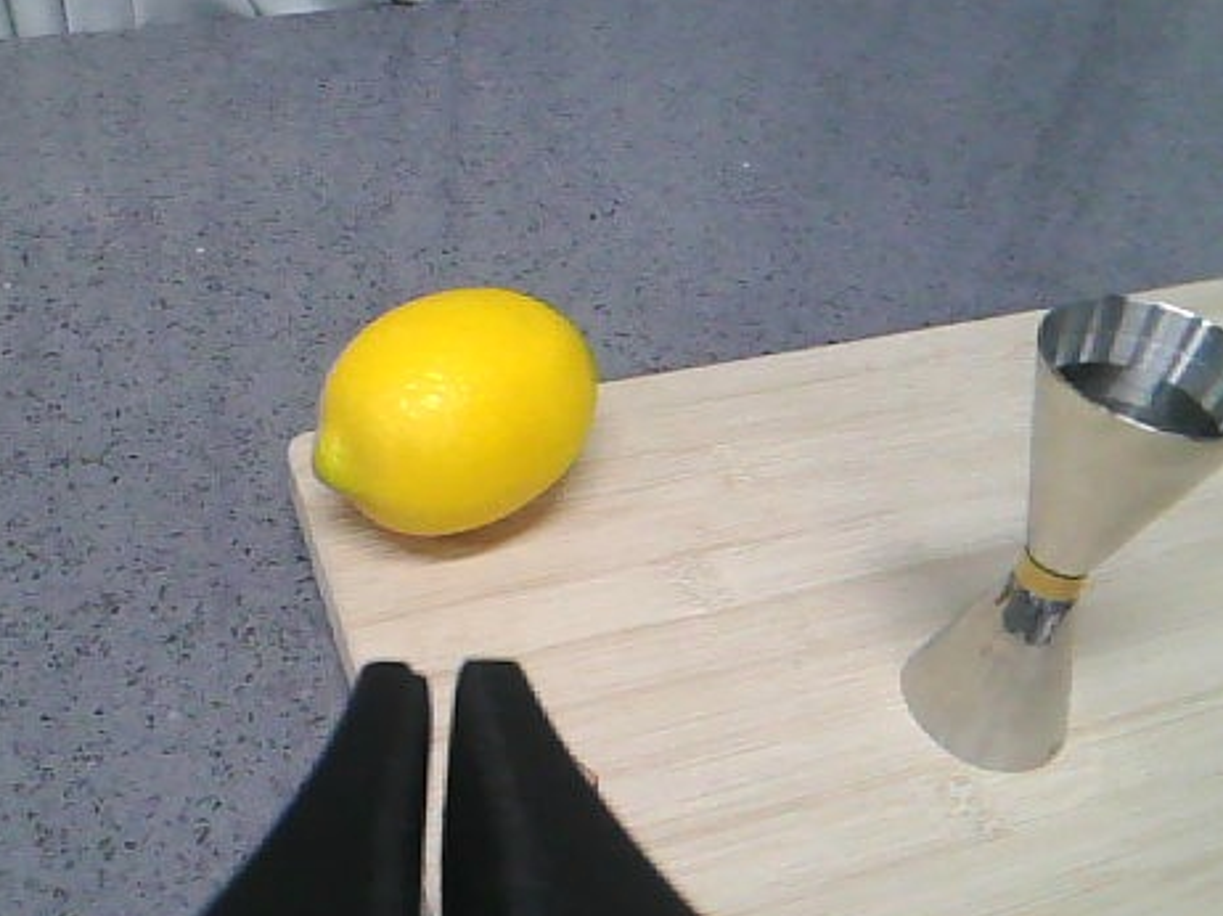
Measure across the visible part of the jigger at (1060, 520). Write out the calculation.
Actual span ≈ 12.2 cm
Edge pixels: (924, 728), (1194, 317)
Span in pixels = sqrt((1194 - 924)^2 + (728 - 317)^2) = 492 px
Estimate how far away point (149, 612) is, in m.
0.373
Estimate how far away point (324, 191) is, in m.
0.546
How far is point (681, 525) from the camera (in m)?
0.386
